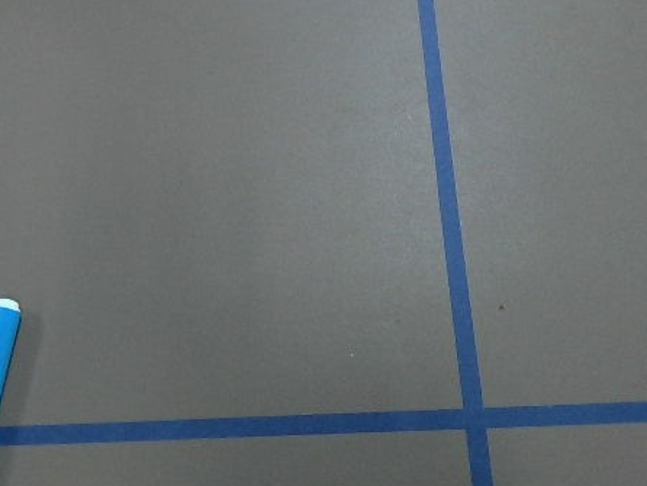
> Point [15, 3] is how far from the camera in centimeters? Leave out the unit.
45.8
> how far away is point [222, 370] from point [440, 377]
(Unit: centimeters) Leave out the unit.
11.4
> Please report the distance between the lens and point [222, 370]. (Unit: centimeters) Leave out the unit.
35.4
> Work out how far point [547, 357] is from the camera's viewpoint. (Unit: centimeters) Leave out the unit.
35.2
> Can you tell how far point [216, 282] is from the camera in centimeters? Leave out the unit.
37.3
> Where along the depth axis is point [440, 377], counting from the camera in centimeters? Leave out the unit.
34.9
